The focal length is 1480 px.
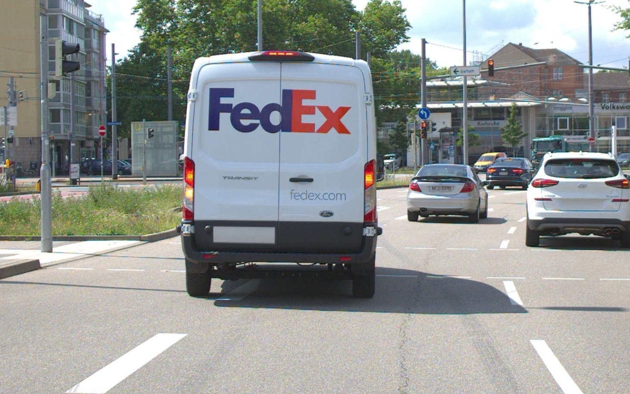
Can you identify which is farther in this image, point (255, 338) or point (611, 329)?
point (611, 329)

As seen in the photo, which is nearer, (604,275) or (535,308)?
(535,308)

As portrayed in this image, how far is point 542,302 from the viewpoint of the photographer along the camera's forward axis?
1560cm

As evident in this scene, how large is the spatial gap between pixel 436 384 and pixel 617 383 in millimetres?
1226

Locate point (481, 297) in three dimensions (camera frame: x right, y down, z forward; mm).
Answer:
(1814, 1093, 16171)

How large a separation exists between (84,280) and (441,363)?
7.74 m

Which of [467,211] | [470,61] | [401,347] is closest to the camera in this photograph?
[401,347]

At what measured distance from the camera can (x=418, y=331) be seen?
12.9 m

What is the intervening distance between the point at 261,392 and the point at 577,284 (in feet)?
30.1

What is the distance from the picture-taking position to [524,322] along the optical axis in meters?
13.7

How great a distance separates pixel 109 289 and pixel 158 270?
105 inches

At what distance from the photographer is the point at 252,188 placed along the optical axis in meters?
14.4

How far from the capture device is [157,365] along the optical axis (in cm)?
1076

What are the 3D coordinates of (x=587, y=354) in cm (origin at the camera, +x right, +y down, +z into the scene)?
(213, 122, 1152)

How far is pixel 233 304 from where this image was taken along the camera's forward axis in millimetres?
15155

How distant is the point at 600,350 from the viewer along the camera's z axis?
11745 millimetres

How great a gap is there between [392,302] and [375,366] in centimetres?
486

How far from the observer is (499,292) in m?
16.8

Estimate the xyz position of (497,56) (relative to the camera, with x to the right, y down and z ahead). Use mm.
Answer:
(9083, -6946, 73245)

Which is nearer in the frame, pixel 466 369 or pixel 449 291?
pixel 466 369

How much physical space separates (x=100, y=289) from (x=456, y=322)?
462 centimetres

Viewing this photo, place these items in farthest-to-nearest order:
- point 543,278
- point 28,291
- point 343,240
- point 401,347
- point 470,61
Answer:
point 470,61
point 543,278
point 28,291
point 343,240
point 401,347

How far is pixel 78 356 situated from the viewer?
1124cm
